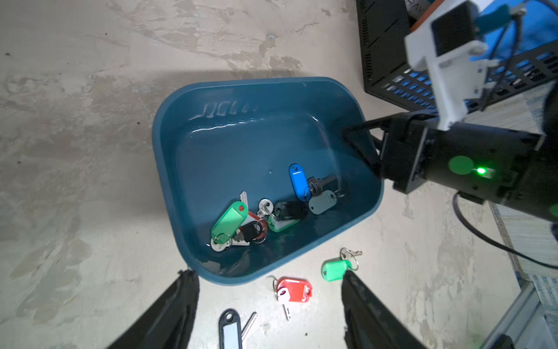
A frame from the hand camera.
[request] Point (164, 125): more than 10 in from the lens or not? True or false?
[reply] false
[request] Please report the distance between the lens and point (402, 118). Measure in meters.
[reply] approximately 0.195 m
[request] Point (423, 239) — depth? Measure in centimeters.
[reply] approximately 35.2 cm
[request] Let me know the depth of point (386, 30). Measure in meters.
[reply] approximately 0.355 m
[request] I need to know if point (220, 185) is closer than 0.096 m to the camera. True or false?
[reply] false
